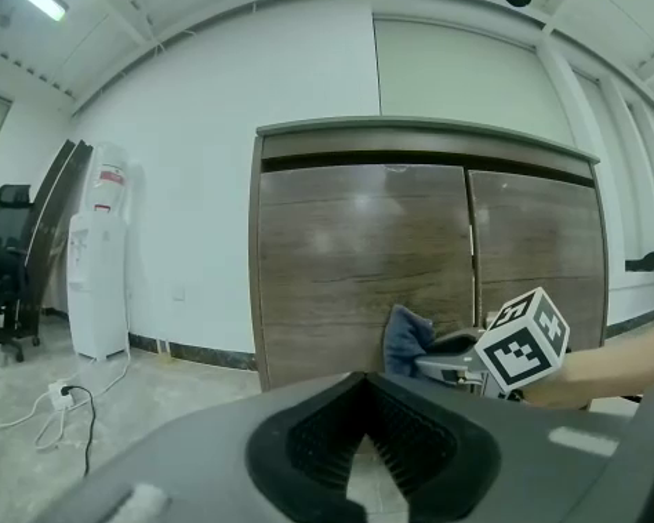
Input: Check which of the surface at (220,158) and the surface at (349,360) is farther from the camera.
A) the surface at (220,158)
B) the surface at (349,360)
Output: A) the surface at (220,158)
Input: Check which of the surface at (311,260) and the surface at (482,391) is farther from the camera.
A) the surface at (482,391)
B) the surface at (311,260)
Output: B) the surface at (311,260)
Input: Check which of the surface at (489,236) and the surface at (214,184) is farther from the camera.
A) the surface at (214,184)
B) the surface at (489,236)
Output: A) the surface at (214,184)
Input: Q: distance between the surface at (311,260) and the surface at (391,160)?
A) 18.6 inches
B) 87.7 inches
C) 40.4 inches
D) 8.6 inches
Output: D) 8.6 inches
Input: Find the distance between the surface at (391,160) and the camera.
A) 27.5 inches
B) 58.8 inches
C) 125.6 inches
D) 12.9 inches
Output: D) 12.9 inches
Input: Give me the direct distance from the surface at (220,158) to the surface at (214,184).
A) 9.8 inches
B) 5.8 inches
C) 16.5 inches
Output: B) 5.8 inches
